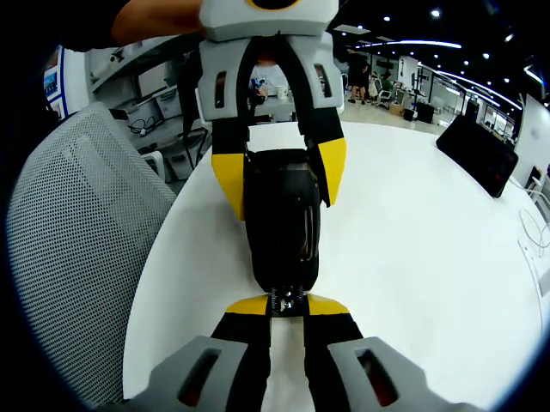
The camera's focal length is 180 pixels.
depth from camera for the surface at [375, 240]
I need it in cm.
15.7 cm.
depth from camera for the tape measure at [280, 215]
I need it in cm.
9.6 cm.
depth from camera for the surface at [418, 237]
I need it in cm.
15.3 cm.
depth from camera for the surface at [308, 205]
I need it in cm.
9.5 cm.
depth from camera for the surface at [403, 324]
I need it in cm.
9.6 cm.
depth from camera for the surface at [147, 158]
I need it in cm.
82.7 cm.
